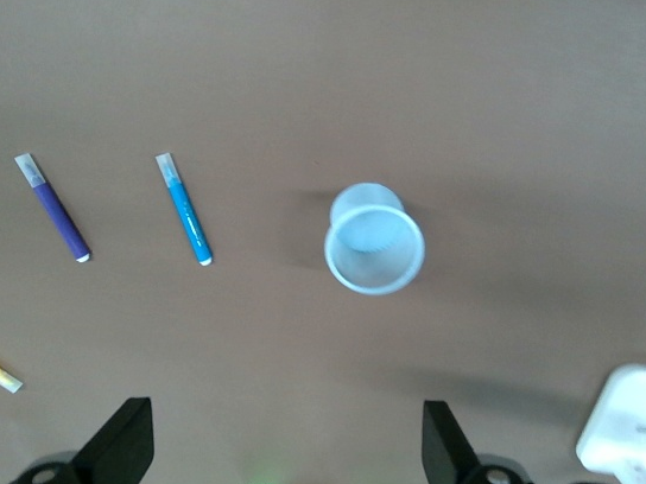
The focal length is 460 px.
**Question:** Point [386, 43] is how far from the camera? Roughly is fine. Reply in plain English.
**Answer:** Estimated at 452 mm.

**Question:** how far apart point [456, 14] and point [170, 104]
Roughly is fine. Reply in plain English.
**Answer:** That's roughly 300 mm.

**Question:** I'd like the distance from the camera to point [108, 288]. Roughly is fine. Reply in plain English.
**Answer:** Its depth is about 558 mm.

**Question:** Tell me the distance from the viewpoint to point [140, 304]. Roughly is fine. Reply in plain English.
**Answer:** Roughly 565 mm from the viewpoint.

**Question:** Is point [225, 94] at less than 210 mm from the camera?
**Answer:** No.

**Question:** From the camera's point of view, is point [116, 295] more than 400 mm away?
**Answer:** Yes.

